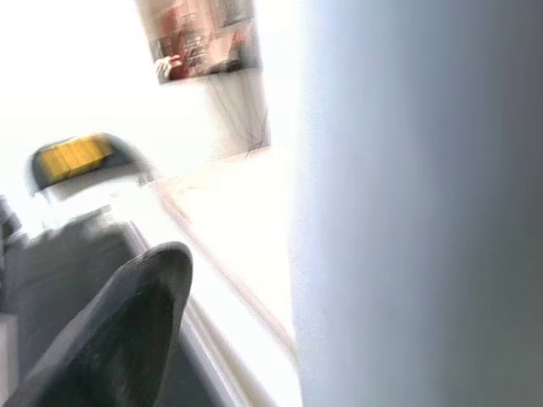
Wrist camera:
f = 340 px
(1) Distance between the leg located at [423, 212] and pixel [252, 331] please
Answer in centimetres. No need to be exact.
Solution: 11 centimetres
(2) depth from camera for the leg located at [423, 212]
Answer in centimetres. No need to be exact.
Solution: 14 centimetres
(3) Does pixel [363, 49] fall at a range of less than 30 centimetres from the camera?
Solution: Yep
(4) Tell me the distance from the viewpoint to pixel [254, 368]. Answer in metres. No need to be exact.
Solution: 0.17 metres
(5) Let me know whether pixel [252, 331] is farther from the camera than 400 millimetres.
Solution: Nope
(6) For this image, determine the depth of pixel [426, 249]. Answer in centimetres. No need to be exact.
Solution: 14 centimetres
